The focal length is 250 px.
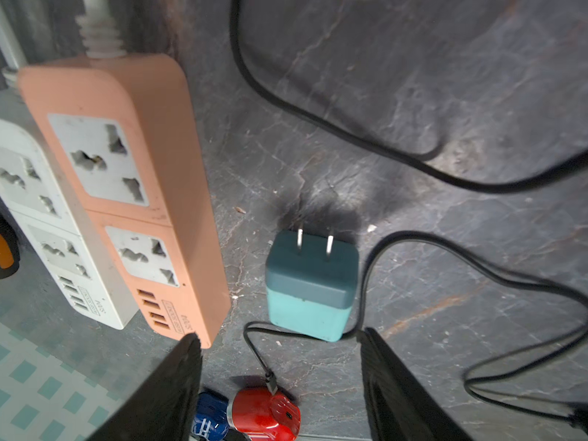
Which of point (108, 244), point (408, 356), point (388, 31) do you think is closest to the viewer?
point (388, 31)

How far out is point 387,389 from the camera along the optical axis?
0.252 ft

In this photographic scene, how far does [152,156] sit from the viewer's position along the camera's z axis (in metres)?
0.085

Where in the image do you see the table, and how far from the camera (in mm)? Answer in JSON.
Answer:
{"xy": [427, 114], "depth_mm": 85}

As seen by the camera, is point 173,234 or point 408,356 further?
point 408,356

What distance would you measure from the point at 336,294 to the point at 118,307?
16.3cm

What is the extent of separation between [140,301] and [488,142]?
0.190m

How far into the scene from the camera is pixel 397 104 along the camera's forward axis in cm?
8.5

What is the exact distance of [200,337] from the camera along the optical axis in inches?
6.20

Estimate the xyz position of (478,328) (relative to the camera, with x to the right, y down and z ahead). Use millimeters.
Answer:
(95, 52, 136)

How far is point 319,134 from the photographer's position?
97mm

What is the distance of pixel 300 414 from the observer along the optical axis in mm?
252

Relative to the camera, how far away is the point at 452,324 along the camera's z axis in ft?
0.456

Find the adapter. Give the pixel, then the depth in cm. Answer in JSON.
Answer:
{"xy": [312, 282], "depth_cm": 10.8}

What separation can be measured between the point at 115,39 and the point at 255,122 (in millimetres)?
56

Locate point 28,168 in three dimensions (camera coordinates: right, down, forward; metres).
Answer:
(-0.125, -0.023, 0.106)

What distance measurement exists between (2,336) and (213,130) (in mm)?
735

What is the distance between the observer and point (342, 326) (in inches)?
4.81

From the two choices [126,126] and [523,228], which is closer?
[126,126]
